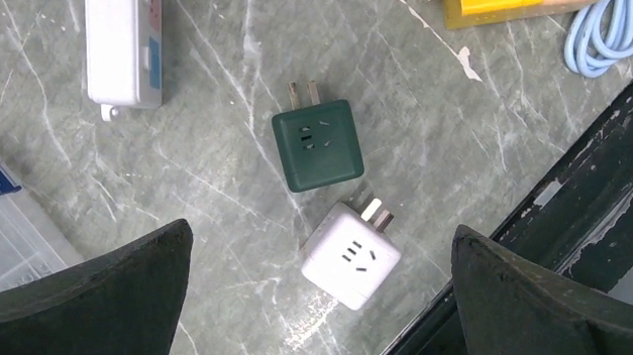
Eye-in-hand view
the dark green cube socket at pixel (314, 129) physical width: 6 centimeters
the dark green cube socket at pixel (314, 129) depth estimate: 31 centimeters
